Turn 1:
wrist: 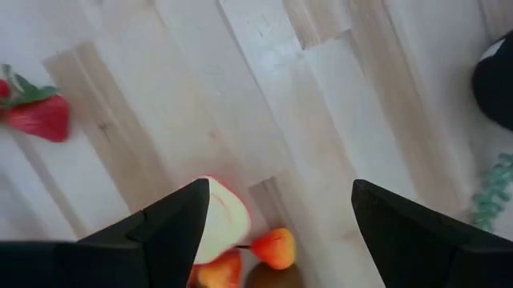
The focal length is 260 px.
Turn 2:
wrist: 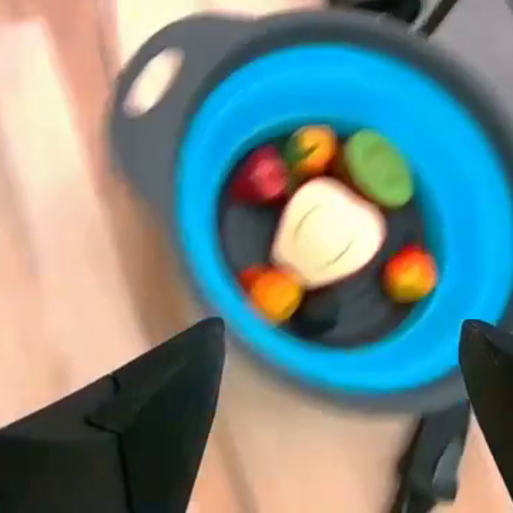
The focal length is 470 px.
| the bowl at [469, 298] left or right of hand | right |
